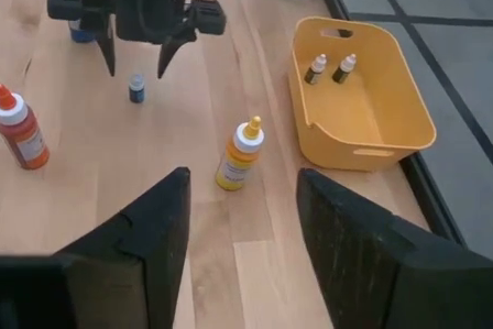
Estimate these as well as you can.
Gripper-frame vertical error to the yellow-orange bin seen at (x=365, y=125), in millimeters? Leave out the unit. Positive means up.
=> -114
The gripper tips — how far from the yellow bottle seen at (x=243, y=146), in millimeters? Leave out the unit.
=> 231
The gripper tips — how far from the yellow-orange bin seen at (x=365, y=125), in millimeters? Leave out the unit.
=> 435
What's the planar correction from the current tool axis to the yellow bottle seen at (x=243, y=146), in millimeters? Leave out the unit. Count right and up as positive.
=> [23, -80]
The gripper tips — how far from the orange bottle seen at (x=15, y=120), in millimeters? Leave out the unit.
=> 281
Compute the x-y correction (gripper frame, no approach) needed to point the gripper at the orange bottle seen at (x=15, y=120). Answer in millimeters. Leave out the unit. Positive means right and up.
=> [-184, -51]
